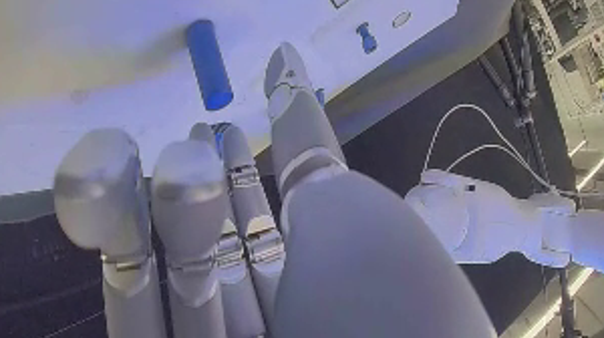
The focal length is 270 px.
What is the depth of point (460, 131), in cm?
71.2
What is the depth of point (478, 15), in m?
0.35
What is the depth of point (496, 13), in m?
0.39
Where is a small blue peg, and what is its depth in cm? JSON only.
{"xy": [208, 63], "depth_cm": 13.1}
